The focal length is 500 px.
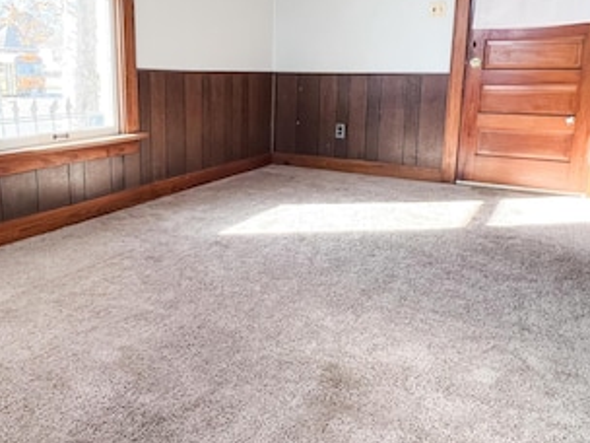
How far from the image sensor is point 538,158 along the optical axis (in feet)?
12.9

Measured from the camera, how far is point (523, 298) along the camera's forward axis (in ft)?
6.94

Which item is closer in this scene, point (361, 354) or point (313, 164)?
point (361, 354)

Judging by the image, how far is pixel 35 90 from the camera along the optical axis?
2505 millimetres

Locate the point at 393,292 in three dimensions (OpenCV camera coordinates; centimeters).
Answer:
(37, 27, 212)

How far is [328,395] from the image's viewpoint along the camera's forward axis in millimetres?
1437

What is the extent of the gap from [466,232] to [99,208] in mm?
2143

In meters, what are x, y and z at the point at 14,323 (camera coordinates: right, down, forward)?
(-0.99, 0.35, 1.69)

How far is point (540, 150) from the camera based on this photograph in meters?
3.90

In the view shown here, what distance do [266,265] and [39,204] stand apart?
1.33 metres

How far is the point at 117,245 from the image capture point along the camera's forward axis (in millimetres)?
2497

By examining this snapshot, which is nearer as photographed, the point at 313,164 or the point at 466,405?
the point at 466,405

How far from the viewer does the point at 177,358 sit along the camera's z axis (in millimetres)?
1556

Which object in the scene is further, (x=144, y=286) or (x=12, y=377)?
(x=144, y=286)

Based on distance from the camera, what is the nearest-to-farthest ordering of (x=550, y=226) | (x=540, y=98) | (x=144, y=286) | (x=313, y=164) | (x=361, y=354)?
(x=361, y=354) < (x=144, y=286) < (x=550, y=226) < (x=540, y=98) < (x=313, y=164)

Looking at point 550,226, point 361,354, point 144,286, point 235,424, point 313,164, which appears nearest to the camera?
point 235,424

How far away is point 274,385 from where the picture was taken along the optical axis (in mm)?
1461

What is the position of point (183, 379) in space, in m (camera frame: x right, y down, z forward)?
(-0.33, 0.44, 1.45)

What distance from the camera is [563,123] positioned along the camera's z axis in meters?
3.79

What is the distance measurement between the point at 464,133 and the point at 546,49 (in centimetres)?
79

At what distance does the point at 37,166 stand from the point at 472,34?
324 centimetres

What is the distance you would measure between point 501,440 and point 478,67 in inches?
127

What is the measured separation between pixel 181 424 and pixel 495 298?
135 centimetres
